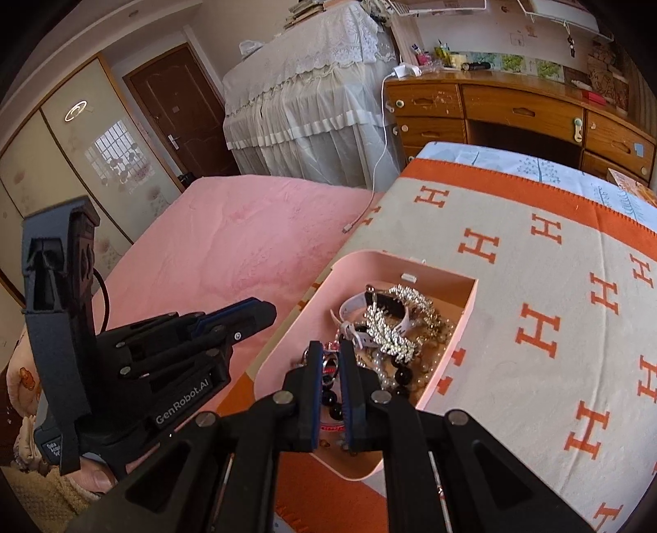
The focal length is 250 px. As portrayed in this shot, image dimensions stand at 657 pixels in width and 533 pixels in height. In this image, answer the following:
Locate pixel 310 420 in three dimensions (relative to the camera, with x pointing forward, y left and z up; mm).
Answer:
(71, 6, -44)

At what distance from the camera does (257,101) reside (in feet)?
4.368

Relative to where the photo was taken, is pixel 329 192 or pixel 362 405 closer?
pixel 362 405

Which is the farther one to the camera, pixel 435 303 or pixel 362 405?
pixel 435 303

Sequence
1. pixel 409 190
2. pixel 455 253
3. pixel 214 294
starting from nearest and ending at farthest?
pixel 455 253
pixel 409 190
pixel 214 294

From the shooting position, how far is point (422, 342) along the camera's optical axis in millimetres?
193

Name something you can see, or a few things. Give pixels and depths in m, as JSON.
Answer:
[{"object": "white-strapped watch", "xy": [353, 303], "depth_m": 0.246}, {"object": "open pink box", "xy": [410, 262], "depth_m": 0.215}, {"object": "silver leaf hairpiece", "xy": [389, 331], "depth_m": 0.189}]

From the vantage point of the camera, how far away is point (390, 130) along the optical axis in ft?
3.388

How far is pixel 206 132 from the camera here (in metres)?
2.394

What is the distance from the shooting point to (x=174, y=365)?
0.100 m

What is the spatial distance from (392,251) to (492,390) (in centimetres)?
19.4

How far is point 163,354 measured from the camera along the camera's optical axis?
0.350 feet

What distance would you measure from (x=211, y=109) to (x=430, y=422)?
3.458m

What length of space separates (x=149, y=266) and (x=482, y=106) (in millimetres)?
1567

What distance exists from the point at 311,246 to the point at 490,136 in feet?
2.910

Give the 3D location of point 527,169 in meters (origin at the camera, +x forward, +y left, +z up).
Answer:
(0.302, -0.343, 0.198)

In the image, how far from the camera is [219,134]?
8.224 ft

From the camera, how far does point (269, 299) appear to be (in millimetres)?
516
